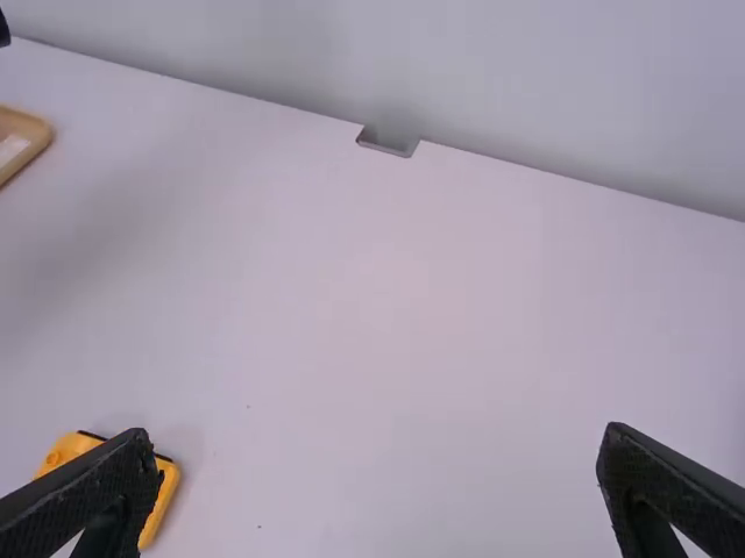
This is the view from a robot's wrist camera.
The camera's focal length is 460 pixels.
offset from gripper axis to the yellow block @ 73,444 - 207 mm left, 162 mm down
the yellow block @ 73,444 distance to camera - 310 mm
